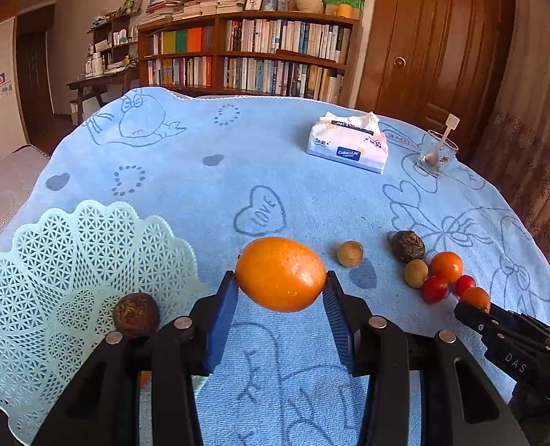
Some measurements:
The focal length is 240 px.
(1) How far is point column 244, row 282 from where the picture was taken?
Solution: 11.1 centimetres.
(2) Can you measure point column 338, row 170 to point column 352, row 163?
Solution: 3.1 centimetres.
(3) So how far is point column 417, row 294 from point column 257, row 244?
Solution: 18.9 centimetres.
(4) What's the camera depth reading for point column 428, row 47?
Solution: 85.9 centimetres.
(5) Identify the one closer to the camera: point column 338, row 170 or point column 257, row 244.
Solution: Point column 257, row 244.
